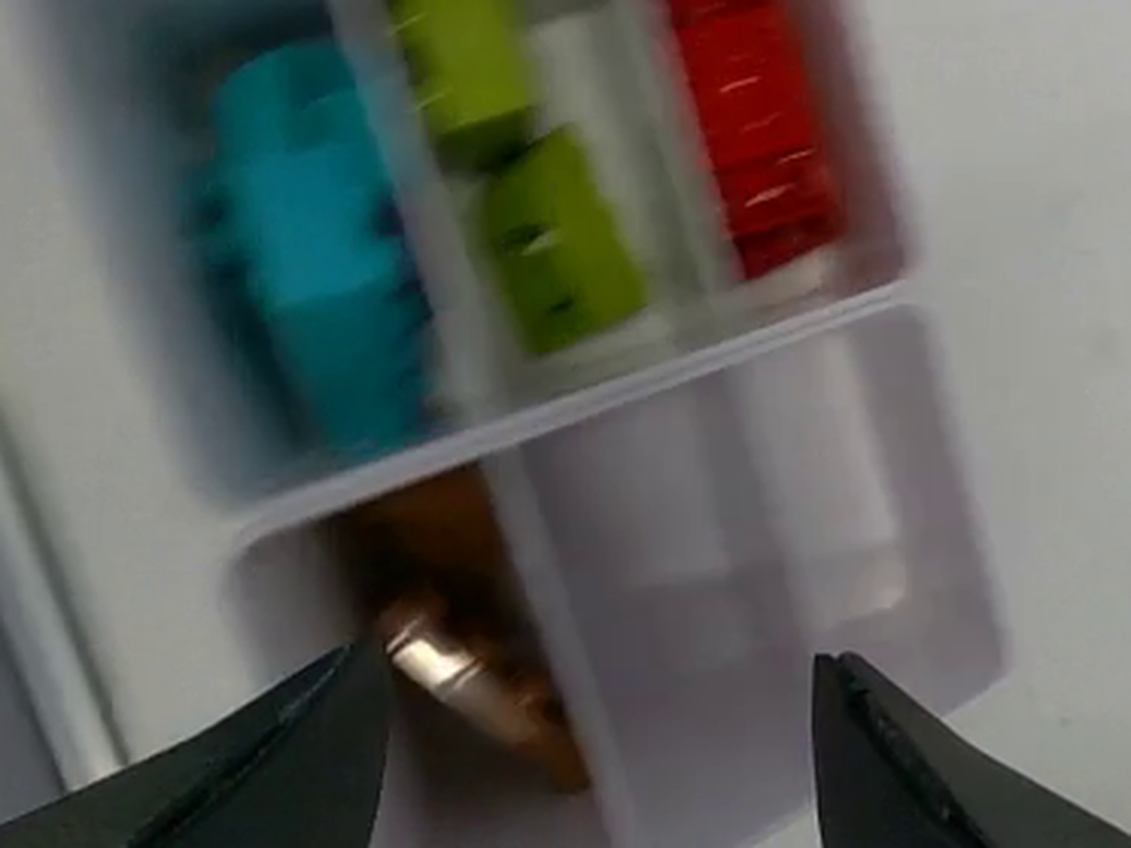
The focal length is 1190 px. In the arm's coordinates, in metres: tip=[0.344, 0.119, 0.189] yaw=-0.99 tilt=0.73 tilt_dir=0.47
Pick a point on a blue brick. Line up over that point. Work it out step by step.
Blue brick: at (314, 253)
Going straight down, the gripper lands at: (565, 495)
Offset right in the picture ≈ -0.047 m
Offset up in the picture ≈ 0.056 m
Picture right, in the arm's axes = (cos(yaw), sin(yaw)) = (cos(-0.99), sin(-0.99)) = (0.549, -0.836)
Picture up, in the arm's axes = (-sin(yaw), cos(yaw)) = (0.836, 0.549)
Move = offset right · picture right + offset up · picture up = -0.047 · (0.549, -0.836) + 0.056 · (0.836, 0.549) = (0.021, 0.070) m
Goal = tip + move = (0.344, 0.119) + (0.021, 0.070) = (0.365, 0.189) m
Distance to move = √(0.021² + 0.070²) = 0.073 m
Lined up before moving (within 0.02 m)? 0.073 ≥ 0.02, so no
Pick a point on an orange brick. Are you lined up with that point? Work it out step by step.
Orange brick: at (472, 661)
Going straight down, the gripper lands at: (565, 495)
Offset right in the picture ≈ -0.023 m
Offset up in the picture ≈ -0.033 m
Picture right, in the arm's axes = (cos(yaw), sin(yaw)) = (cos(-0.99), sin(-0.99)) = (0.549, -0.836)
Picture up, in the arm's axes = (-sin(yaw), cos(yaw)) = (0.836, 0.549)
Move = offset right · picture right + offset up · picture up = -0.023 · (0.549, -0.836) + (-0.033) · (0.836, 0.549) = (-0.040, 0.001) m
Goal = tip + move = (0.344, 0.119) + (-0.040, 0.001) = (0.304, 0.120) m
Distance to move = √((-0.040)² + 0.001²) = 0.040 m
Lined up (within 0.02 m)? 0.040 ≥ 0.02, so no
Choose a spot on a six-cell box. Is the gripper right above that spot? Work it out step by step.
Six-cell box: at (813, 493)
Going straight down, the gripper lands at: (565, 495)
Offset right in the picture ≈ 0.069 m
Offset up in the picture ≈ 0.000 m
Picture right, in the arm's axes = (cos(yaw), sin(yaw)) = (cos(-0.99), sin(-0.99)) = (0.549, -0.836)
Picture up, in the arm's axes = (-sin(yaw), cos(yaw)) = (0.836, 0.549)
Move = offset right · picture right + offset up · picture up = 0.069 · (0.549, -0.836) + 0.000 · (0.836, 0.549) = (0.038, -0.058) m
Goal = tip + move = (0.344, 0.119) + (0.038, -0.058) = (0.382, 0.061) m
Distance to move = √(0.038² + (-0.058)²) = 0.069 m
Lined up (within 0.02 m)? 0.069 ≥ 0.02, so no
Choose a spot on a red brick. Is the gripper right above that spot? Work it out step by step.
Red brick: at (758, 86)
Going straight down, the gripper lands at: (565, 495)
Offset right in the picture ≈ 0.043 m
Offset up in the picture ≈ 0.098 m
Picture right, in the arm's axes = (cos(yaw), sin(yaw)) = (cos(-0.99), sin(-0.99)) = (0.549, -0.836)
Picture up, in the arm's axes = (-sin(yaw), cos(yaw)) = (0.836, 0.549)
Move = offset right · picture right + offset up · picture up = 0.043 · (0.549, -0.836) + 0.098 · (0.836, 0.549) = (0.106, 0.018) m
Goal = tip + move = (0.344, 0.119) + (0.106, 0.018) = (0.450, 0.137) m
Distance to move = √(0.106² + 0.018²) = 0.108 m
Lined up (within 0.02 m)? 0.108 ≥ 0.02, so no
